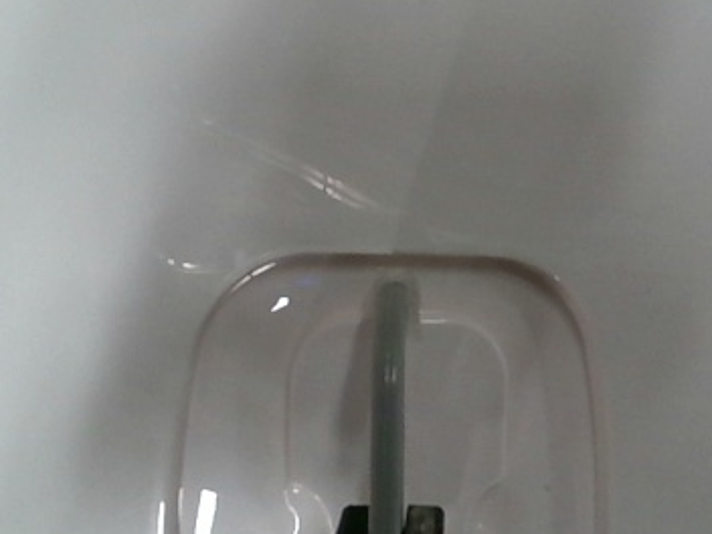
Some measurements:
Input: I want to know how far the lid at 47,168 is from the camera.
a: 0.186 m
b: 0.108 m
Output: a
Input: Is the surface at 290,57 out past 0.1 m from the camera?
a: No
b: Yes
Output: b
Input: How far does the surface at 334,332 lie from the point of view of this shot?
a: 0.198 m
b: 0.372 m
Output: a
Input: how far is it the lid at 47,168 to the surface at 290,57
a: 0.267 m
b: 0.061 m
c: 0.127 m
d: 0.559 m
Output: b
Input: The surface at 435,1 is less than 0.3 m from camera, true?
a: No
b: Yes
Output: b
Input: How distant is the surface at 415,23 from the surface at 334,332?
a: 0.127 m
b: 0.077 m
Output: b
Input: What's the depth of the surface at 488,233 in this frame?
a: 0.196 m
b: 0.325 m
Output: a
Input: Is distance camera to the surface at 77,494 smaller than 0.43 m?
a: No
b: Yes
Output: b
